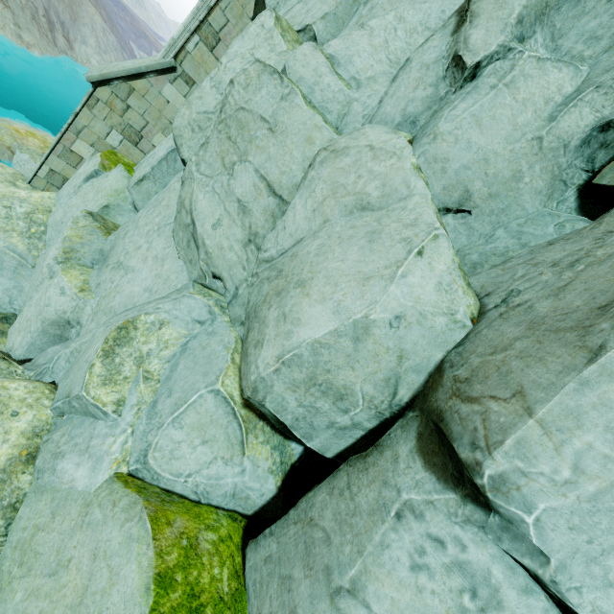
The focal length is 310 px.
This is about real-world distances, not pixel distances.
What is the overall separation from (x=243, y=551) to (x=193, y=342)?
2108 mm

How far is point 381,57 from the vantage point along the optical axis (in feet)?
10.9

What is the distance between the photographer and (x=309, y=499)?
2.17 meters

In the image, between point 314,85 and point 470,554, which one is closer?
point 470,554

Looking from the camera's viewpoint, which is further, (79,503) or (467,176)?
(79,503)

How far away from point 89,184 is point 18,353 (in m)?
4.02

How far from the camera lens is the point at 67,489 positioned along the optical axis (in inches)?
111

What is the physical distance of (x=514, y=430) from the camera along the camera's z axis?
118 centimetres

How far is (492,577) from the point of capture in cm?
131

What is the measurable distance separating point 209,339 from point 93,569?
206cm

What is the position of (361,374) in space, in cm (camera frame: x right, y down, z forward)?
(34, 42, 192)

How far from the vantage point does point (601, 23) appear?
209 centimetres

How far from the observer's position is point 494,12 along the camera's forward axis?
214cm

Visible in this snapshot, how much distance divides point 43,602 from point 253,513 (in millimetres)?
1636

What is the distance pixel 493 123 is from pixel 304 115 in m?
1.87

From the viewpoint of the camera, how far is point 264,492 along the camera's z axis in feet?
9.62

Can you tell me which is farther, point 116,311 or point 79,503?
point 116,311

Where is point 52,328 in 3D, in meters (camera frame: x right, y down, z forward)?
(-4.35, 0.37, 5.24)

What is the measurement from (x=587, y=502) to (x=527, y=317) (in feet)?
2.66

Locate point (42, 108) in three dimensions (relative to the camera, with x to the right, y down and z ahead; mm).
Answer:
(-21954, -16455, 25500)

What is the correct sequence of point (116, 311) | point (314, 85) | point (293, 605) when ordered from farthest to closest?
point (116, 311), point (314, 85), point (293, 605)

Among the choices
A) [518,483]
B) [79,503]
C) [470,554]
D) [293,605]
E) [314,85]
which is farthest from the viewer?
[314,85]

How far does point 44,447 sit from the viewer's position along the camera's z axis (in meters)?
3.14
